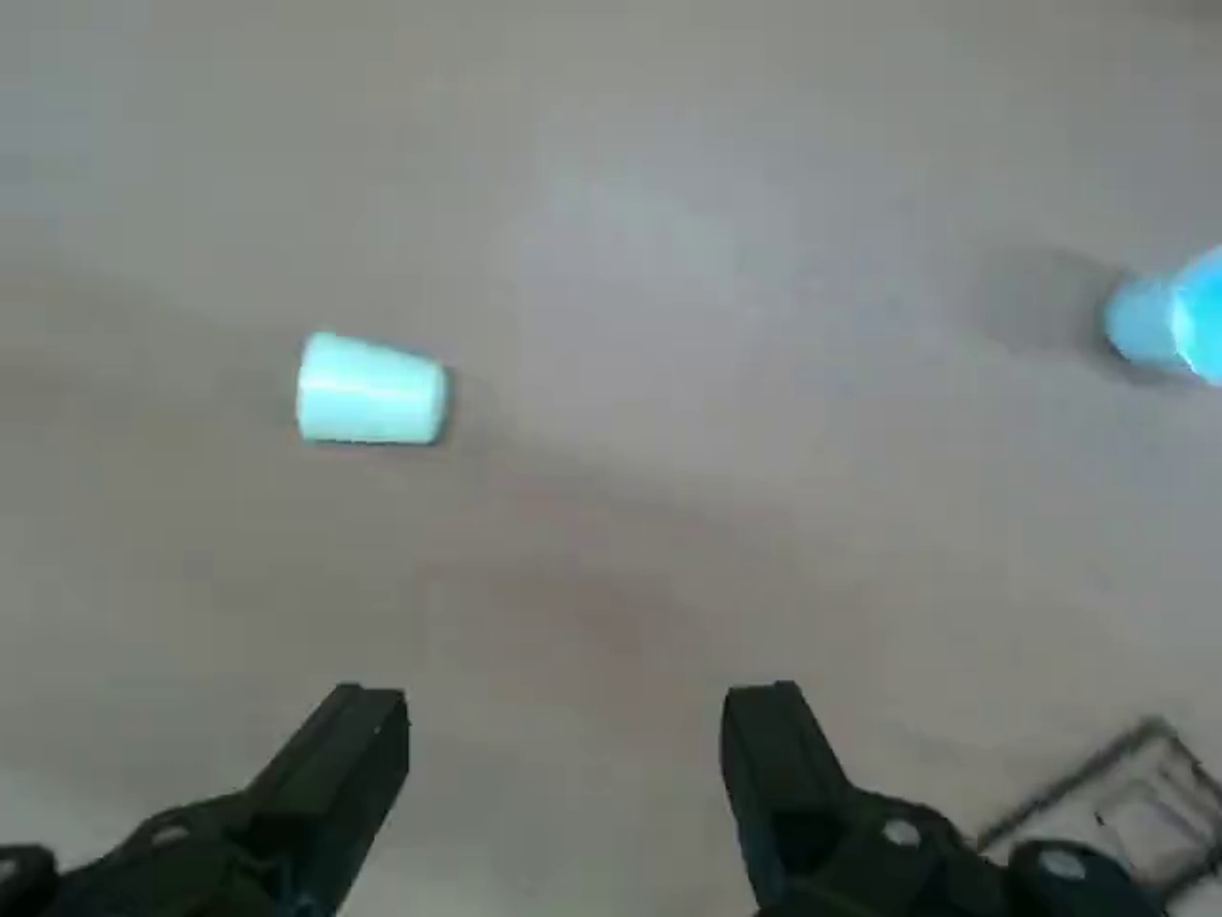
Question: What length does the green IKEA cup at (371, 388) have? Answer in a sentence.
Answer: Lengthwise, the green IKEA cup at (371, 388) comes in at around 97 mm.

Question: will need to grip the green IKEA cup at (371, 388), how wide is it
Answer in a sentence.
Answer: The green IKEA cup at (371, 388) is approximately 68 mm in width.

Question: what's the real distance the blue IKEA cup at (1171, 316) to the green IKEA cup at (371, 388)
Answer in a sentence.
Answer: The distance separating the blue IKEA cup at (1171, 316) and the green IKEA cup at (371, 388) is roughly 503 mm.

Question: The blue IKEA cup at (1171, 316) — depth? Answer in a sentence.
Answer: The depth at the blue IKEA cup at (1171, 316) is 448 mm.

